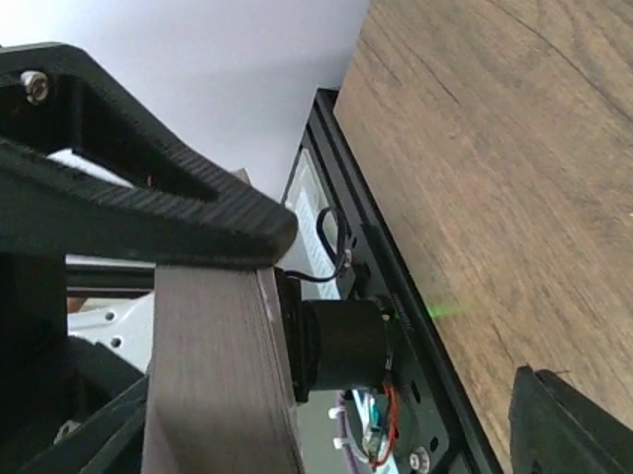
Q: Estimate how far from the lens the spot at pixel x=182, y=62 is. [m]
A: Looks like 0.564 meters.
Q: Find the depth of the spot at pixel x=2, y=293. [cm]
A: Depth: 14.8 centimeters.
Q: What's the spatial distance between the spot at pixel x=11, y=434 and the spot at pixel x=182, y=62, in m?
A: The distance is about 0.478 meters.
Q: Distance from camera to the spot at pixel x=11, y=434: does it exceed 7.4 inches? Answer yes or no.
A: No
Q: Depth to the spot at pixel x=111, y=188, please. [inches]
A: About 3.9 inches from the camera.
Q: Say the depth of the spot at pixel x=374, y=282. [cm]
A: It's 45.0 centimeters away.
